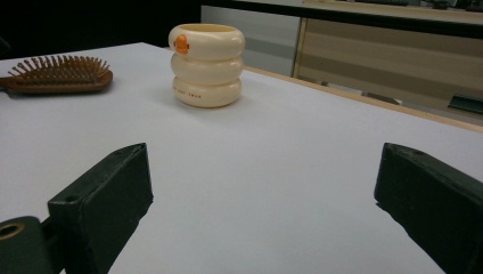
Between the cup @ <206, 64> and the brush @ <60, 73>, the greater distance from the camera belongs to the brush.
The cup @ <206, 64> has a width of 4 inches.
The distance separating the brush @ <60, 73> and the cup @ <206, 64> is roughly 9 inches.
